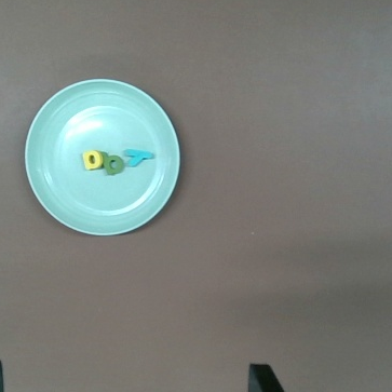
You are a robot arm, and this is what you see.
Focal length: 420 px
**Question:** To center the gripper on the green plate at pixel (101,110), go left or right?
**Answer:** left

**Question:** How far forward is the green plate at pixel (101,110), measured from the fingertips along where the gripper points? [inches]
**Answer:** 16.0 in

